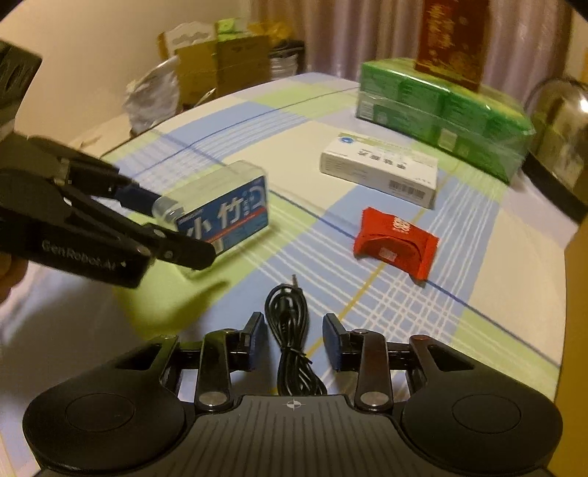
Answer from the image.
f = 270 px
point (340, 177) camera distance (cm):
27.2
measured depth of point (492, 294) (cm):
17.9
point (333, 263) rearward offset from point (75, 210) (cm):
11.2
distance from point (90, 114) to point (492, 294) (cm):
182.8
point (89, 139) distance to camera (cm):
106.8
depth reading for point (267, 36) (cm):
99.6
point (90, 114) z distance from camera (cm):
111.7
